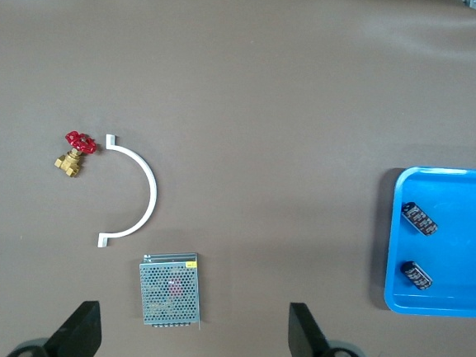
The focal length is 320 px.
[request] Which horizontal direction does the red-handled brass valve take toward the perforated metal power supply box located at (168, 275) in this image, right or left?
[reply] right
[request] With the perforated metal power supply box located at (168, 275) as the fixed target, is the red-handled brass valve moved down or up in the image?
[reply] down
